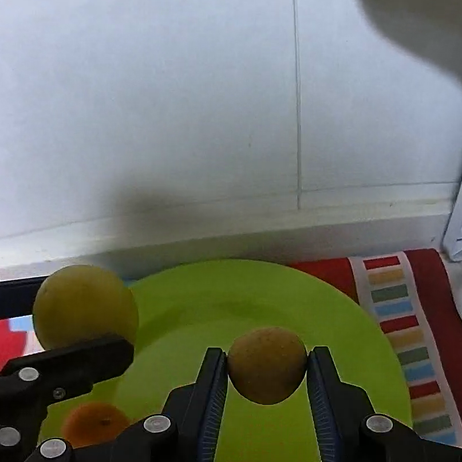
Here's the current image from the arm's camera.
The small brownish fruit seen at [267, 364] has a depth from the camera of 104 mm.
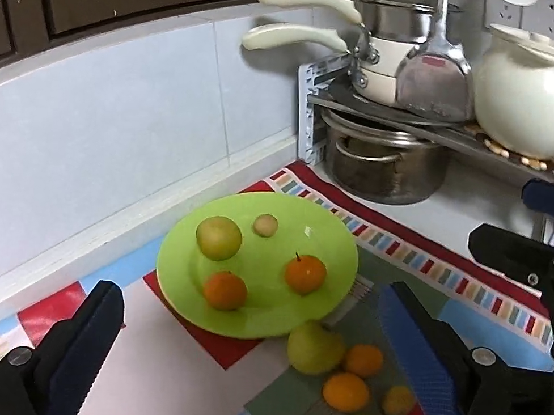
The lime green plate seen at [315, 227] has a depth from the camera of 416 mm.
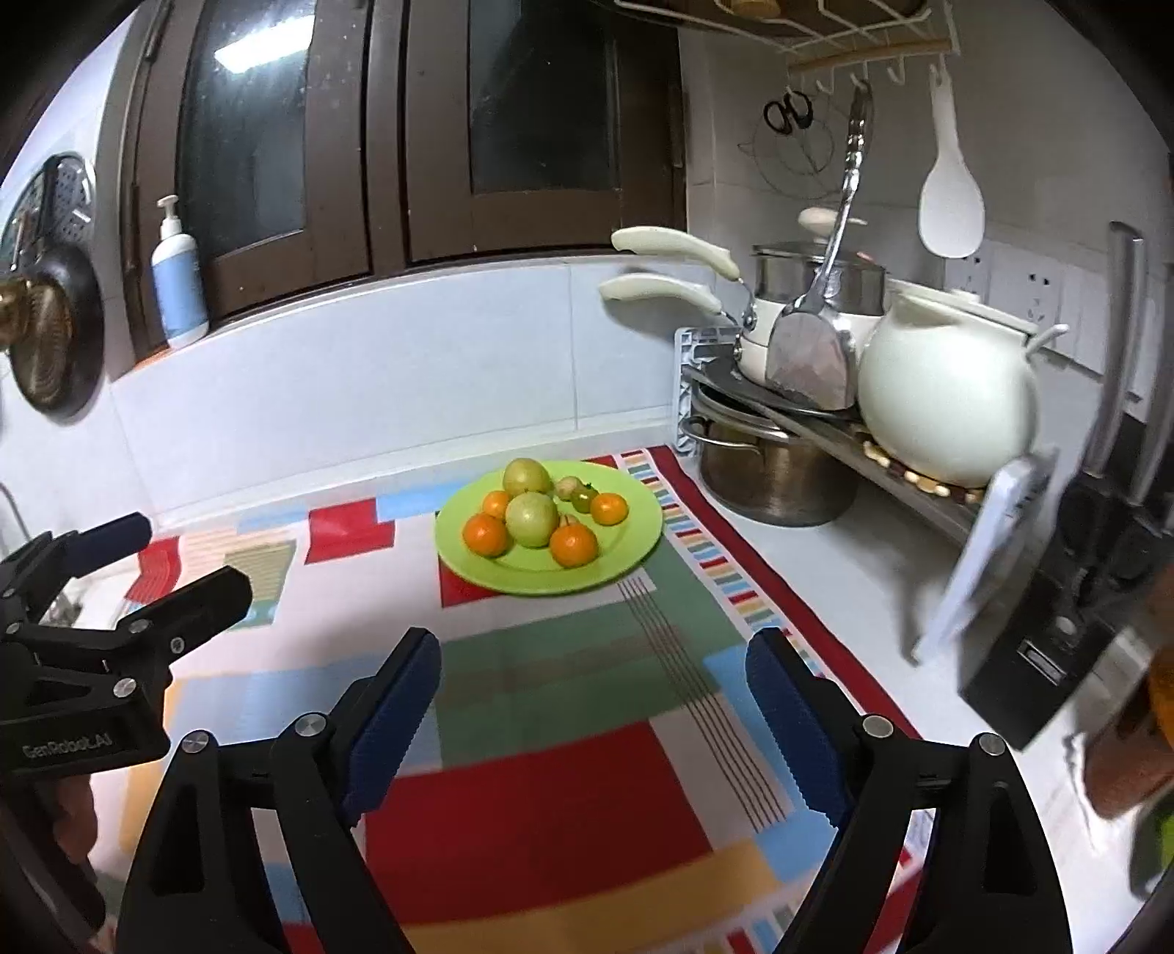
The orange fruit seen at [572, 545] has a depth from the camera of 374 mm.
